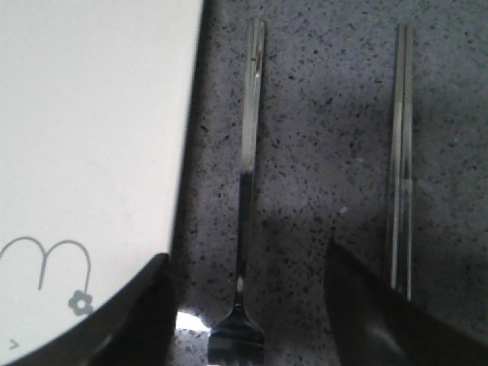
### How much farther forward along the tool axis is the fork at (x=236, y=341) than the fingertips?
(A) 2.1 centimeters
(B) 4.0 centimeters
A

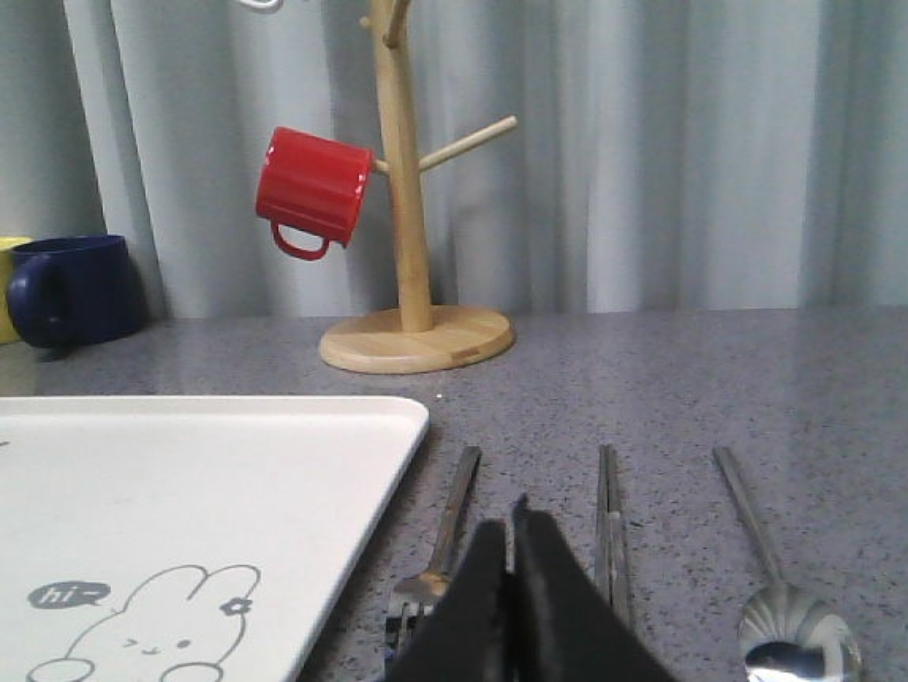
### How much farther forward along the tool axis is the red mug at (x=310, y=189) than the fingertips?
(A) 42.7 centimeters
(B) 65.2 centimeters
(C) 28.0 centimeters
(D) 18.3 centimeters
A

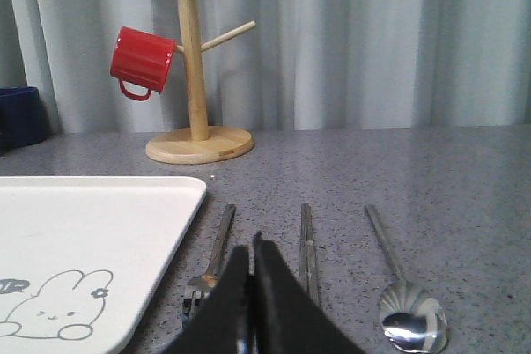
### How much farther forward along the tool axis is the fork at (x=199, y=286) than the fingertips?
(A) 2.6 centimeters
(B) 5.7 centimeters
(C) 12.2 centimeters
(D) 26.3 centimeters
C

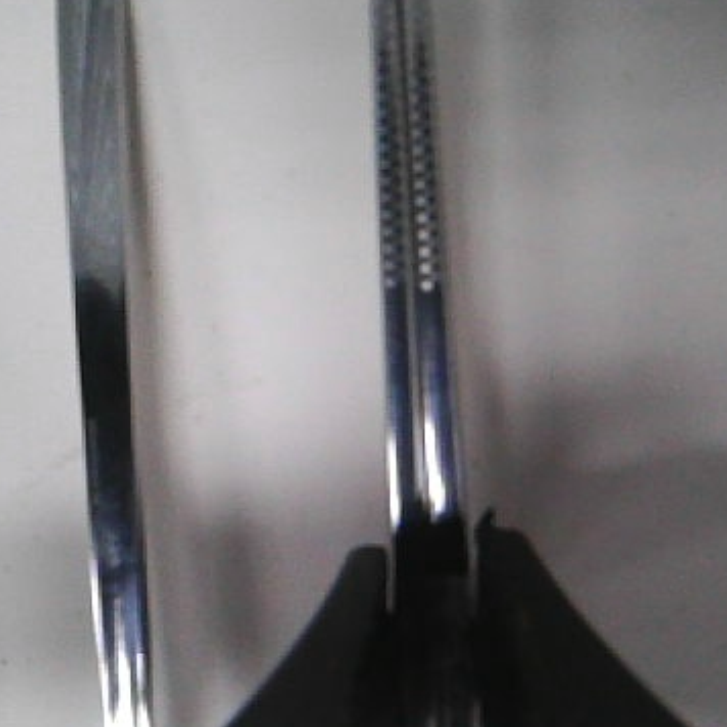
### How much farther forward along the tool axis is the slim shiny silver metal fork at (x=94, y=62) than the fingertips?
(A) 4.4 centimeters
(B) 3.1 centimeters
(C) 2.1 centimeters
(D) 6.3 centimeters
A

